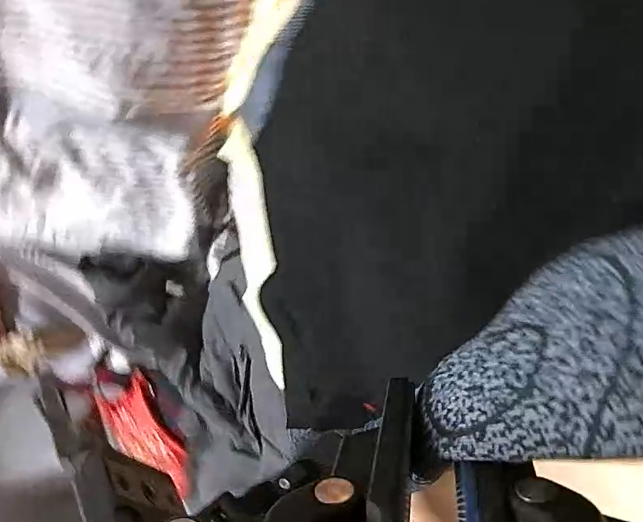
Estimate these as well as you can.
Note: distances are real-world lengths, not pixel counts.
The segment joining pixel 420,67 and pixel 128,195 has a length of 0.507 m.
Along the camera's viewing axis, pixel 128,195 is 0.622 m out.
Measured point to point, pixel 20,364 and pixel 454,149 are 1.336 m apart.
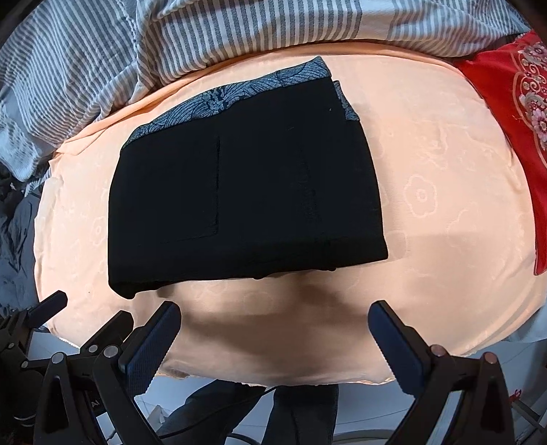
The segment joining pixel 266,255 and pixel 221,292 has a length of 0.074 m.
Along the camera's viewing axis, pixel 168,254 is 0.174 m out.
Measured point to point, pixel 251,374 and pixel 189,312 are 0.088 m apart.
